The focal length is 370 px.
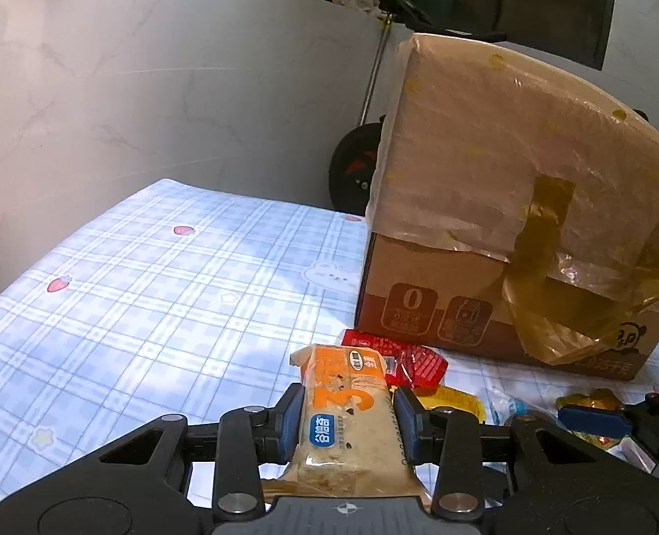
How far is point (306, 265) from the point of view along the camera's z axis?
0.378 m

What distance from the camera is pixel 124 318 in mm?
265

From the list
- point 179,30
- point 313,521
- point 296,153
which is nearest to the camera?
point 313,521

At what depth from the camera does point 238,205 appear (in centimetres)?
50.6

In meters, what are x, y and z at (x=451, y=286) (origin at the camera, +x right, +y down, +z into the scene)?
(0.082, 0.012, 0.244)

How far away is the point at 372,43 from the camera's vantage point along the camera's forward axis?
1402mm

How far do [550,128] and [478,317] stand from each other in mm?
140

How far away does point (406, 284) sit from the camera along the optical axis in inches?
9.84

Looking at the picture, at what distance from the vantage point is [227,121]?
1103 mm

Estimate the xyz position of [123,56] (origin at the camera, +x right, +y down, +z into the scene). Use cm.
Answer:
(-54.2, -56.3, 76.0)

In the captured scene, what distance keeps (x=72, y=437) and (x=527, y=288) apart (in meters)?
0.306

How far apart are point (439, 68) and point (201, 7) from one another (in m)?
1.022

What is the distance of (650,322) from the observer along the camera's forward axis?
22.8 cm

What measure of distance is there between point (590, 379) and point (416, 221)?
8.74 inches

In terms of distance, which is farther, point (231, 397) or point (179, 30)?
point (179, 30)

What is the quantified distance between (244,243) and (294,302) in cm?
12.1

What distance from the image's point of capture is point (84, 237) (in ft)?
1.210

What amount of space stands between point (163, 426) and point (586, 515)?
10.0cm

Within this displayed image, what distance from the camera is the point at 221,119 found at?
3.565 ft

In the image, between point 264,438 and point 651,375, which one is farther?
point 651,375

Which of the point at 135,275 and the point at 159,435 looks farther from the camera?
the point at 135,275

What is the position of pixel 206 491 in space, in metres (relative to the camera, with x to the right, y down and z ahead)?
(-0.063, 0.109, 0.155)

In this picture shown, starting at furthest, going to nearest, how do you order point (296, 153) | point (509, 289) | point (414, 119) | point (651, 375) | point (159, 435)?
1. point (296, 153)
2. point (651, 375)
3. point (509, 289)
4. point (414, 119)
5. point (159, 435)
